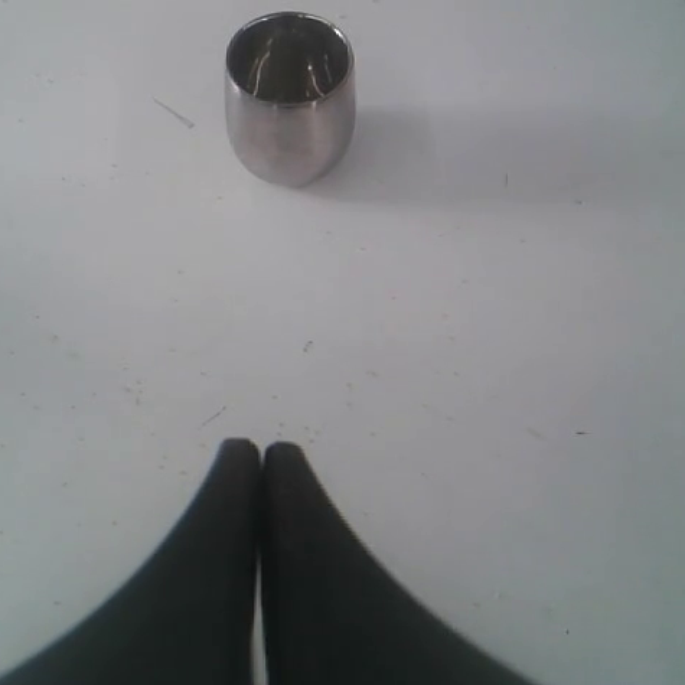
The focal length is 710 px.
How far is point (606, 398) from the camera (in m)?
0.353
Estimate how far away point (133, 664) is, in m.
0.061
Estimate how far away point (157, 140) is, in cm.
45.7
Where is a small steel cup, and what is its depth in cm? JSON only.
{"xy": [290, 90], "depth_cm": 41.5}
